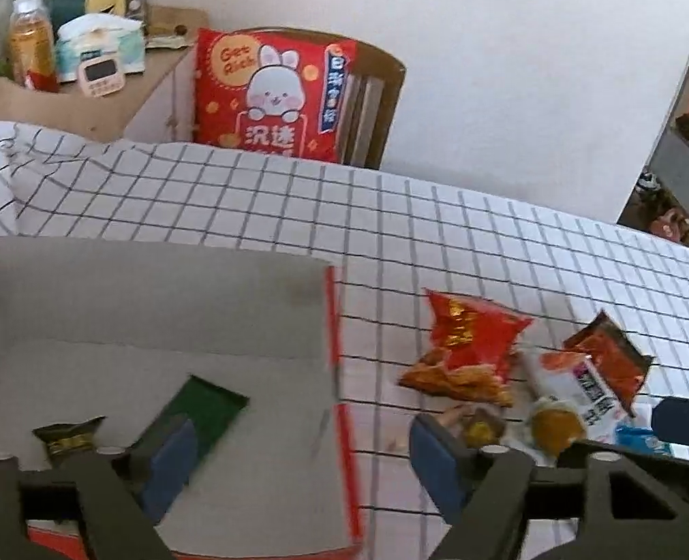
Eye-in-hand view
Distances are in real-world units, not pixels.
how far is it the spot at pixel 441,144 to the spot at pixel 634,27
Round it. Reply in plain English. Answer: Roughly 64 cm.
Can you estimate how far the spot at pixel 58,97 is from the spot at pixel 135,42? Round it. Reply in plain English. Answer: approx 22 cm
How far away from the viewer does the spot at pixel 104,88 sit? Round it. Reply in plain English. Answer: 70 cm.
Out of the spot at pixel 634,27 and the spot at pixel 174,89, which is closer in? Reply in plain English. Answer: Looks like the spot at pixel 174,89.
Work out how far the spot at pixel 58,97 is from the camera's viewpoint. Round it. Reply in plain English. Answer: Roughly 61 cm.
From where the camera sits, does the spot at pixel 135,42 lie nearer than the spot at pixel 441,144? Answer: Yes
